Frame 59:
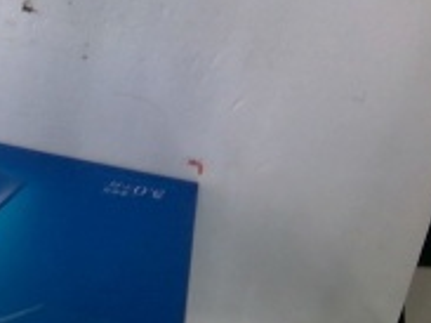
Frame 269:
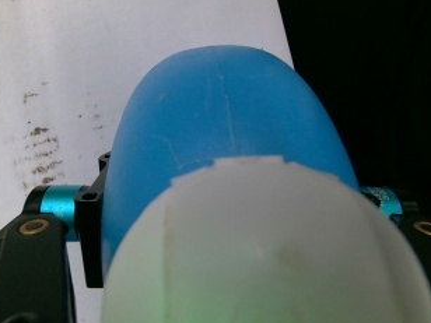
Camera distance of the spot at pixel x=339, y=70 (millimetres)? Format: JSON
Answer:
{"value_mm": 313}
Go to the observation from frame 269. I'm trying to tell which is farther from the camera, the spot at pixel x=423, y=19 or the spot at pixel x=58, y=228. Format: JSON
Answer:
{"value": "spot at pixel x=423, y=19"}
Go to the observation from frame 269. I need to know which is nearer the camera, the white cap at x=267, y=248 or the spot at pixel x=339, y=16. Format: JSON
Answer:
{"value": "white cap at x=267, y=248"}
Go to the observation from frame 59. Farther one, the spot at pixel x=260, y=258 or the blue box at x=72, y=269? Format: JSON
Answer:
{"value": "spot at pixel x=260, y=258"}
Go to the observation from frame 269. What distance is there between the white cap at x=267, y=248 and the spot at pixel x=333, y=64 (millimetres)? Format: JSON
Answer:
{"value_mm": 291}
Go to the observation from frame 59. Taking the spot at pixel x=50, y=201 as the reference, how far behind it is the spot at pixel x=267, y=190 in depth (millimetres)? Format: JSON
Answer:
{"value_mm": 65}
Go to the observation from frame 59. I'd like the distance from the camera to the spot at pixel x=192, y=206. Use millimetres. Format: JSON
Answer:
{"value_mm": 283}
